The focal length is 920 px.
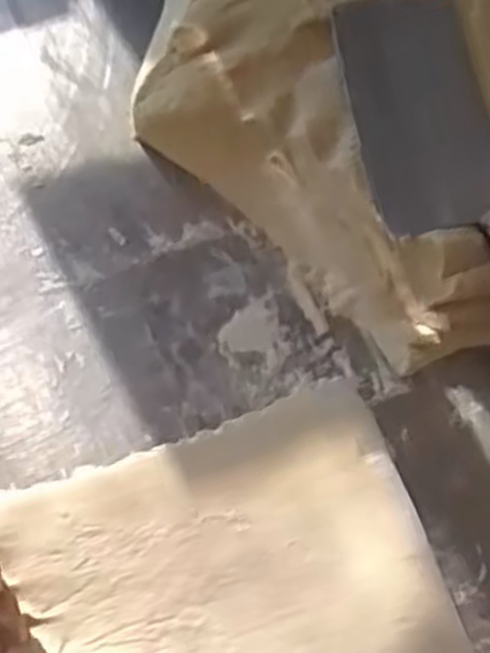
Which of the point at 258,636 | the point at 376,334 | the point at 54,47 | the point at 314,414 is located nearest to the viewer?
the point at 258,636

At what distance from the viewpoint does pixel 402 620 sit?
536mm

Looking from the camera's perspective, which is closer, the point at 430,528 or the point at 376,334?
the point at 430,528

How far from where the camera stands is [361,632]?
0.536 meters

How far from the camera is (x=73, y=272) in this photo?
70.4 centimetres

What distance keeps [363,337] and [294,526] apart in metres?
0.181

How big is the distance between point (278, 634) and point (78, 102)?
0.482m

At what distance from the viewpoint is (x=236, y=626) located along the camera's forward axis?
1.782 ft

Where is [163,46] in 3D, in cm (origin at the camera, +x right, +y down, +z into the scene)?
(-6.8, -23.3, 77.4)

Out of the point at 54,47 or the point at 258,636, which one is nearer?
the point at 258,636

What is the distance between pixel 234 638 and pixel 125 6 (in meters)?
0.592

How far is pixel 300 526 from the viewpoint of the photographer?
0.567 m

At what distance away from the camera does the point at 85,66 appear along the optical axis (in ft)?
2.680

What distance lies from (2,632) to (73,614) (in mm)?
42

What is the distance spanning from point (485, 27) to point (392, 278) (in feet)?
0.775

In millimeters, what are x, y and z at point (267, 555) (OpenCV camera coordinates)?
(14, 141, 560)

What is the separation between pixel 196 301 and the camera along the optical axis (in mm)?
697

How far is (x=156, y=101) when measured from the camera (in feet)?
2.432

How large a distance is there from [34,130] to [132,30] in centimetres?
16.1

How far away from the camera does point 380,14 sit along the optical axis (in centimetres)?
77.1

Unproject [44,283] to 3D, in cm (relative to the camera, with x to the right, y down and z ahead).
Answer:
(-15.1, -3.2, 69.9)

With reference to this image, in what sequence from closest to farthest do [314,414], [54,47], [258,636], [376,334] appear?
[258,636] → [314,414] → [376,334] → [54,47]

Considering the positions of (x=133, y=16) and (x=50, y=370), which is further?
(x=133, y=16)
